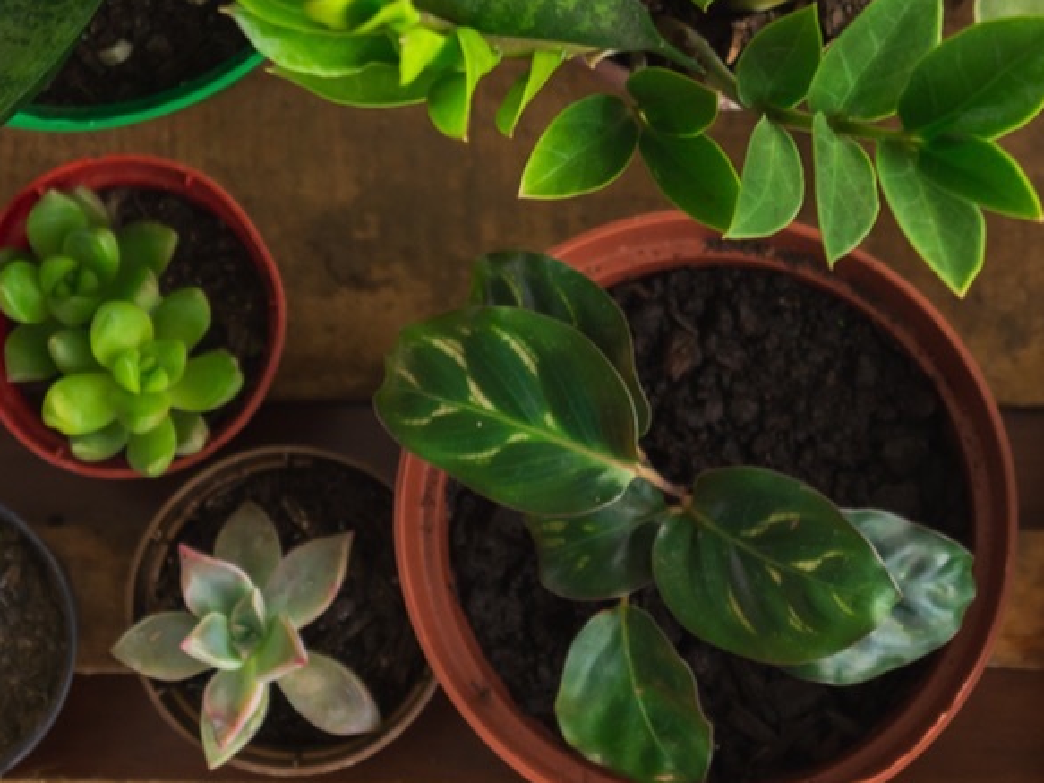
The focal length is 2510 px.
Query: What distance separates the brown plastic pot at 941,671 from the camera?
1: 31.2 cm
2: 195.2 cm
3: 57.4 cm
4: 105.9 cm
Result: 3: 57.4 cm
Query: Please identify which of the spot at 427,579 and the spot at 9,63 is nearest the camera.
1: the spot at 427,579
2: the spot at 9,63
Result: 2: the spot at 9,63
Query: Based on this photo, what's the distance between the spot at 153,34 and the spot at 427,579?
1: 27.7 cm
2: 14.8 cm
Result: 2: 14.8 cm
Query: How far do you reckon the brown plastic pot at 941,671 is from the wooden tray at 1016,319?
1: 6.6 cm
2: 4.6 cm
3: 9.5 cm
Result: 3: 9.5 cm
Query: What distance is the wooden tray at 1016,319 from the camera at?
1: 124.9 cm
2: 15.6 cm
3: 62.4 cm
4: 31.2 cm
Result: 3: 62.4 cm
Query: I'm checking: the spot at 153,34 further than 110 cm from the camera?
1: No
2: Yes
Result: 1: No
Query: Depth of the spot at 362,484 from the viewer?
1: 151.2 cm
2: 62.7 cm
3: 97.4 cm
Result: 2: 62.7 cm
